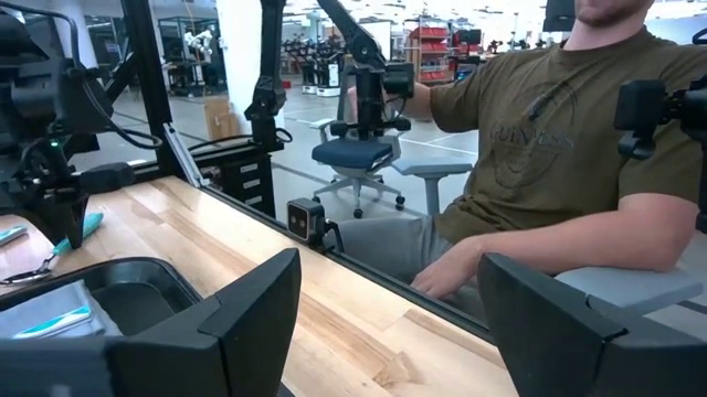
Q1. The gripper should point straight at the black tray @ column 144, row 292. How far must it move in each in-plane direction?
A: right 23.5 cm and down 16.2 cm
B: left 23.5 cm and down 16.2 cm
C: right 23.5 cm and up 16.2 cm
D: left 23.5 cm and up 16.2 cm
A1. B: left 23.5 cm and down 16.2 cm

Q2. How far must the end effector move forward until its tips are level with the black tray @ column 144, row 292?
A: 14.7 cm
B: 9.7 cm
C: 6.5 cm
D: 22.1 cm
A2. D: 22.1 cm

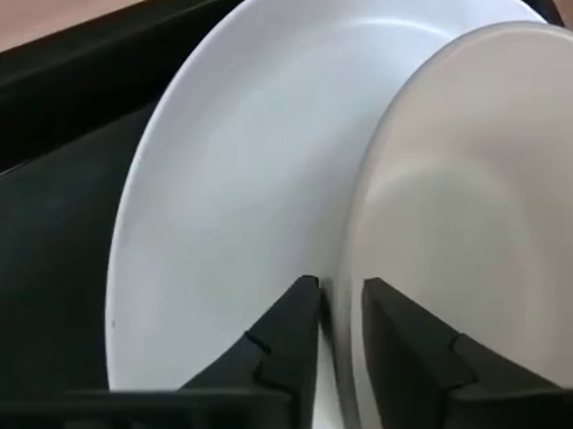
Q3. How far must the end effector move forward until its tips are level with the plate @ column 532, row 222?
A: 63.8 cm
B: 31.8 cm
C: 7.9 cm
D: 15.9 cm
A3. C: 7.9 cm

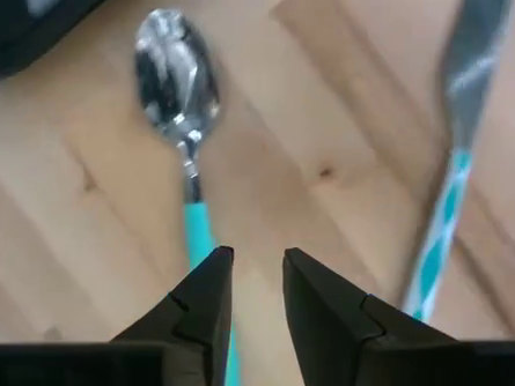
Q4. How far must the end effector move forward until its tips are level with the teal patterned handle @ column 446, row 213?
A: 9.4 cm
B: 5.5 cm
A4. B: 5.5 cm

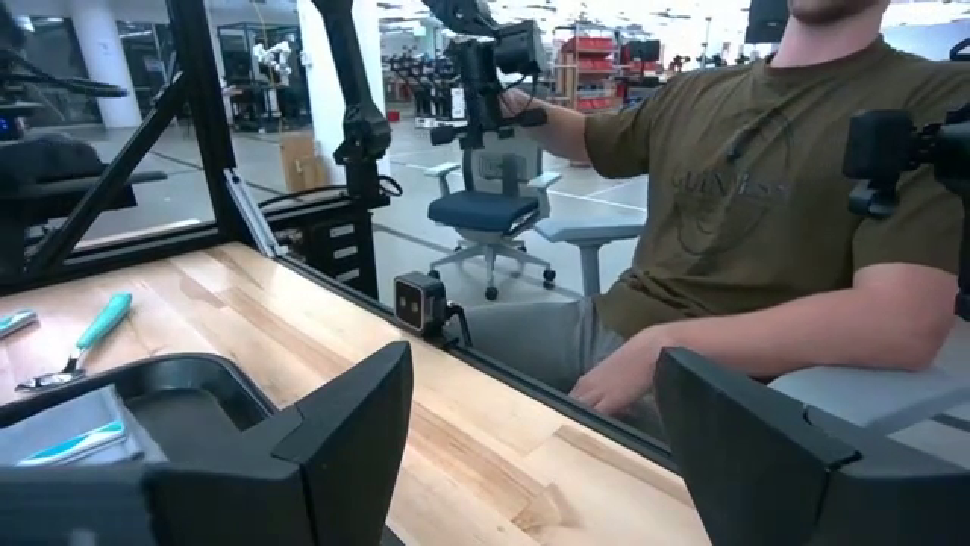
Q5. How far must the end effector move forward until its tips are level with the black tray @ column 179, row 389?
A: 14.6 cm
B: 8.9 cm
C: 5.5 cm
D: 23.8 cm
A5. D: 23.8 cm

